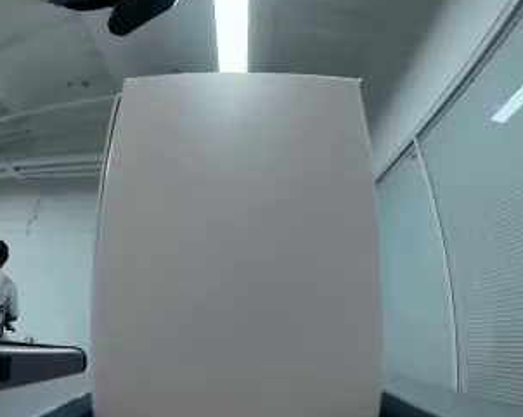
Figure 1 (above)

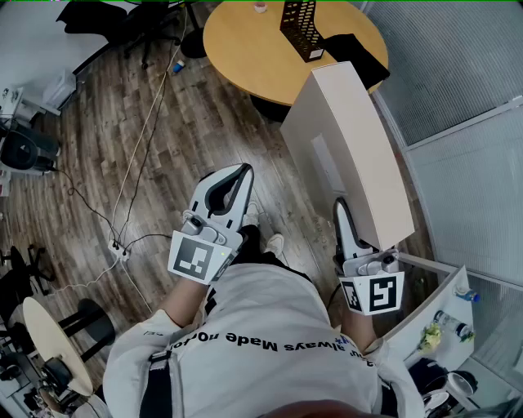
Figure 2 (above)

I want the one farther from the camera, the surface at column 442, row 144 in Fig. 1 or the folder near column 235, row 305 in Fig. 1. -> the surface at column 442, row 144 in Fig. 1
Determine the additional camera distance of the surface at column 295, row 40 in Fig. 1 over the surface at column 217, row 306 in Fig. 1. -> about 7.4 ft
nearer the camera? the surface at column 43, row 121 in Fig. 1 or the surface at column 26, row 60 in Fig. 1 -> the surface at column 26, row 60 in Fig. 1
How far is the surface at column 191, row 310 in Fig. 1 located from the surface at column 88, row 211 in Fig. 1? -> about 10.9 ft
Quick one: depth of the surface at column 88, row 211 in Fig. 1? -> about 8.9 ft
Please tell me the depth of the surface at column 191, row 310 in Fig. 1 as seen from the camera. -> about 0.2 ft
